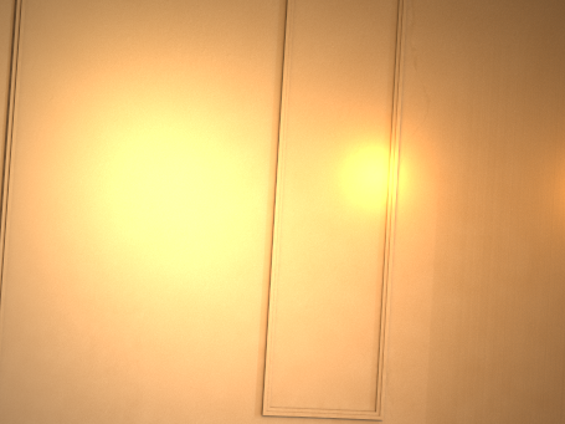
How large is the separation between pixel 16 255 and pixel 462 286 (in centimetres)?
252

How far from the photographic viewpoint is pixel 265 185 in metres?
5.99

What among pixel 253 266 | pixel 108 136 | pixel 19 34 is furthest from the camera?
pixel 253 266

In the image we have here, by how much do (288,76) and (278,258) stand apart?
0.99 metres

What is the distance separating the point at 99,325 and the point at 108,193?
656 millimetres

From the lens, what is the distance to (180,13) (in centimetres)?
581

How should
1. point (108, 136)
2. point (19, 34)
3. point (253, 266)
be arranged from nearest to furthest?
point (19, 34) → point (108, 136) → point (253, 266)

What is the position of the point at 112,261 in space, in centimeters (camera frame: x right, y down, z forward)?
(-85, 25, 548)

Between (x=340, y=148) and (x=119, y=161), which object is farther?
(x=340, y=148)

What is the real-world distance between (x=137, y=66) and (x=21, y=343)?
5.01 feet

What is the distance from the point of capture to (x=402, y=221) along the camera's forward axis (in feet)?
20.4

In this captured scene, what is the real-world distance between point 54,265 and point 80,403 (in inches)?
27.1

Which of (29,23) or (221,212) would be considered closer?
(29,23)

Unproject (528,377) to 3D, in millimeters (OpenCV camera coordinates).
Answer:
(1385, 931, 6165)

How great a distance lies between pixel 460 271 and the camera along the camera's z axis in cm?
622

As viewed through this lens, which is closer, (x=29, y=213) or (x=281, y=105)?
(x=29, y=213)

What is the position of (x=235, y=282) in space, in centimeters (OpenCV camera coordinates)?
(-25, 38, 586)

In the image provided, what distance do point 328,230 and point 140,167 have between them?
3.72ft

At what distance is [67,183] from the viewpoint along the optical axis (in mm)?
5336

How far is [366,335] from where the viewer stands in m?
6.10

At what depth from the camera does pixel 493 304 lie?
6.22m

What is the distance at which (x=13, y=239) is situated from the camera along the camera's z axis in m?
5.10

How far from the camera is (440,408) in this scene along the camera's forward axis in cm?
613
